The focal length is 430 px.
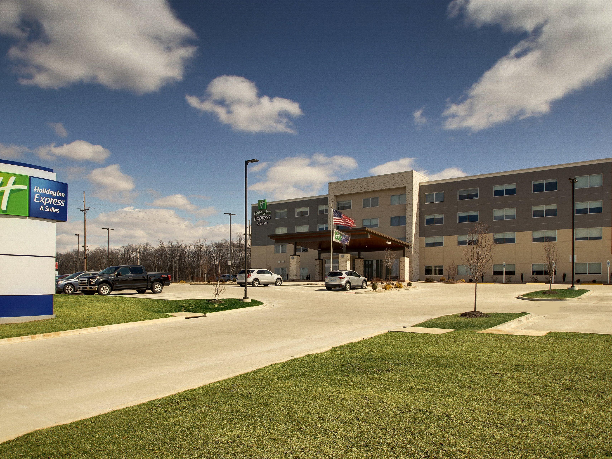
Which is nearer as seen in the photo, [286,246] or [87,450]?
[87,450]

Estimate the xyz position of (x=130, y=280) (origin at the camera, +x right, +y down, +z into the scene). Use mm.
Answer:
(-11655, 3416, 28151)

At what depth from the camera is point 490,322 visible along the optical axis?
44.6ft

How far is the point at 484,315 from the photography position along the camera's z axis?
15.5m

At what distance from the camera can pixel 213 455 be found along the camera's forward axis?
394 cm

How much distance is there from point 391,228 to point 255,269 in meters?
23.5

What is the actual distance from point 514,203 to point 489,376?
4897cm

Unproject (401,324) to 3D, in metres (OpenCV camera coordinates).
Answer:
(3.19, 3.18, 14.40)

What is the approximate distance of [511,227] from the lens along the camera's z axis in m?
50.3

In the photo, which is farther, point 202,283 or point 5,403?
point 202,283

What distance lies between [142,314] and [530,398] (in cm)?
1463

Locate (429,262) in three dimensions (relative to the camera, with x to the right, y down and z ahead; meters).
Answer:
(15.69, 4.24, 55.22)

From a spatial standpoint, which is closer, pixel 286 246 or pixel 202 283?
pixel 202 283

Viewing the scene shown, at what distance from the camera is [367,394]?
5771mm

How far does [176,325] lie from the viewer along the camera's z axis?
1515 centimetres

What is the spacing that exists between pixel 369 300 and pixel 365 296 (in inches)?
146

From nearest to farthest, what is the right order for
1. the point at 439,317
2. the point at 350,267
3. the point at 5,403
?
the point at 5,403 → the point at 439,317 → the point at 350,267

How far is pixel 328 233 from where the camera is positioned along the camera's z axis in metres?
46.5

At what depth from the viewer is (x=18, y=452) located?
4121mm

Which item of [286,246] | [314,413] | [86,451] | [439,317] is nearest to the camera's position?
[86,451]

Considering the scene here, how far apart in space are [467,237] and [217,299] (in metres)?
29.6

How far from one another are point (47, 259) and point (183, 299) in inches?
376

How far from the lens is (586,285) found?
38888 mm
